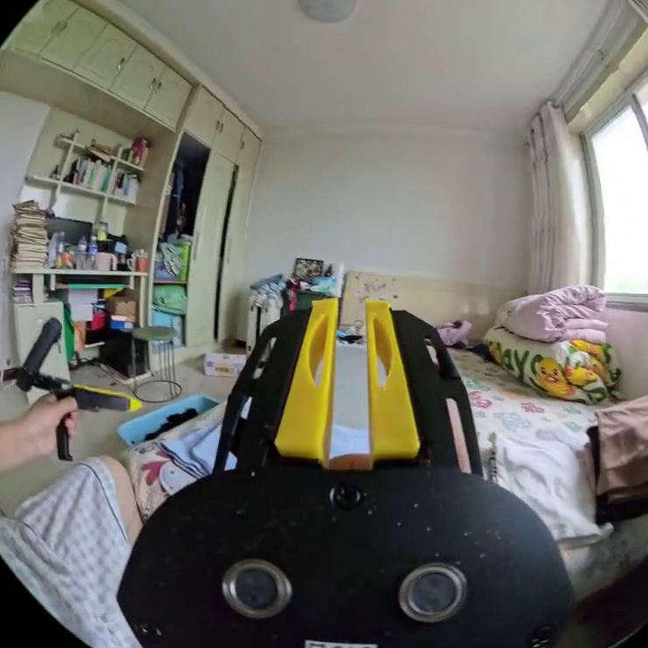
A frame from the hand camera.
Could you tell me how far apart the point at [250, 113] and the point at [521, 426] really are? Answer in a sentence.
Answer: The vector from the point at [250, 113] to the point at [521, 426] has a length of 4.35 m.
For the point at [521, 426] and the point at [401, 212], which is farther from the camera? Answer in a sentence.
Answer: In this photo, of the point at [521, 426] and the point at [401, 212], the more distant one is the point at [401, 212].
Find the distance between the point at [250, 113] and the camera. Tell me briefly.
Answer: The depth of the point at [250, 113] is 2.67 m.
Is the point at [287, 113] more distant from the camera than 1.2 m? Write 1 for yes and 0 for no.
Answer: 1
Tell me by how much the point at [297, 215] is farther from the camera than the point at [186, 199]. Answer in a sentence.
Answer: The difference in camera distance, the point at [297, 215] minus the point at [186, 199], is 0.65 m.
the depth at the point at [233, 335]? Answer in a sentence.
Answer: Seen from the camera, the point at [233, 335] lies at a depth of 3.55 m.
